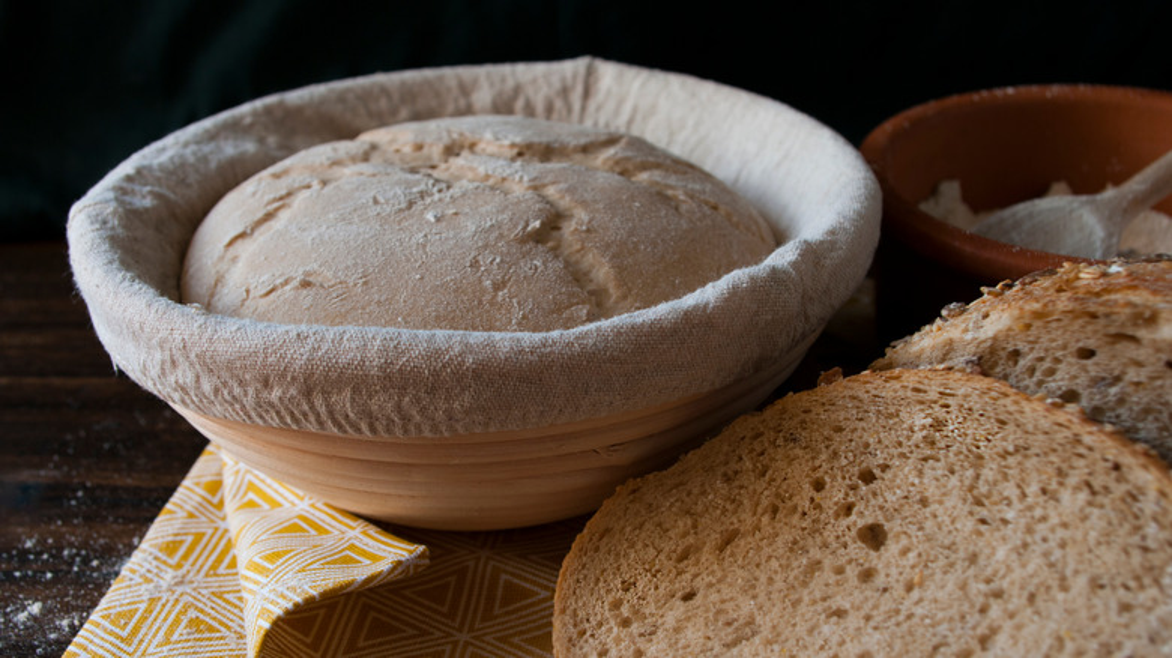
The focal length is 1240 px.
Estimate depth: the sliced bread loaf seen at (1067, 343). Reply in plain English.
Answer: The sliced bread loaf seen at (1067, 343) is at a depth of 13.0 inches.
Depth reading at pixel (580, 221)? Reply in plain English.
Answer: Seen from the camera, pixel (580, 221) lies at a depth of 15.2 inches.
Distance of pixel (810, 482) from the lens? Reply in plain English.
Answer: From the lens, pixel (810, 482) is about 13.4 inches away.
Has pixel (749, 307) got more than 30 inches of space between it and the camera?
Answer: no
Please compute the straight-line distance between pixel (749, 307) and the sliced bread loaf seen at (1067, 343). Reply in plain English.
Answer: From pixel (749, 307) to the sliced bread loaf seen at (1067, 343) it is 3.3 inches.
